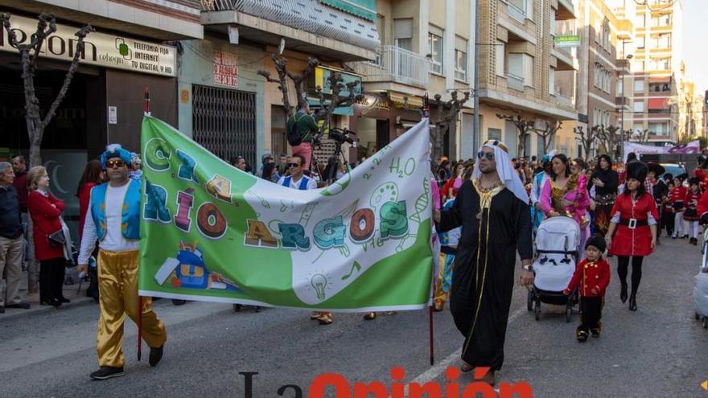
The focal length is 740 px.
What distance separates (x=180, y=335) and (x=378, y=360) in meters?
2.45

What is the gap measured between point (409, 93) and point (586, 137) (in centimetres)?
3275

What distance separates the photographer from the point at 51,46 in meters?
13.6

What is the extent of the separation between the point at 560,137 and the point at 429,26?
2468cm

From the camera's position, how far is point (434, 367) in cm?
660

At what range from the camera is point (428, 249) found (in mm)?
6109

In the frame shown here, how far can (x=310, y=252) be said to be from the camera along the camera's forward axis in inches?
244

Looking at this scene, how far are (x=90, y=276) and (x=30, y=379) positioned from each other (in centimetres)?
417

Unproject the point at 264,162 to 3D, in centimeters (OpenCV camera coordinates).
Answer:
(-185, -75, 1531)

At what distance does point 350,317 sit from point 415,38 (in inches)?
742

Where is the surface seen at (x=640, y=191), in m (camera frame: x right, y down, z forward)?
(3.61, -0.09, 9.36)

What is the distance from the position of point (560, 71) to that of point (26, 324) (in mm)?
46184

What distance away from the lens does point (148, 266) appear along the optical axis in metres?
6.27

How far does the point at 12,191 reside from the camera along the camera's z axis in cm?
969

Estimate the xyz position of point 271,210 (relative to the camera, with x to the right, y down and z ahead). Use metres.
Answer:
(-0.70, 0.09, 6.26)

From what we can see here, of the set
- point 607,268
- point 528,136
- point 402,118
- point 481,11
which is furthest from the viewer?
point 528,136

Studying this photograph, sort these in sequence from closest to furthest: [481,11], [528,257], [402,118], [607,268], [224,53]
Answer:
[528,257]
[607,268]
[224,53]
[402,118]
[481,11]

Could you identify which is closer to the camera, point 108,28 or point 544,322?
point 544,322

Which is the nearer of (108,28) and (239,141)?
(108,28)

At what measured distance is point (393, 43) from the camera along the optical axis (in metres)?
26.5

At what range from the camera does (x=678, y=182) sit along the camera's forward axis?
69.3 ft

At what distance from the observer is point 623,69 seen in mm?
62312

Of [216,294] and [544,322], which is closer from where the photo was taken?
[216,294]
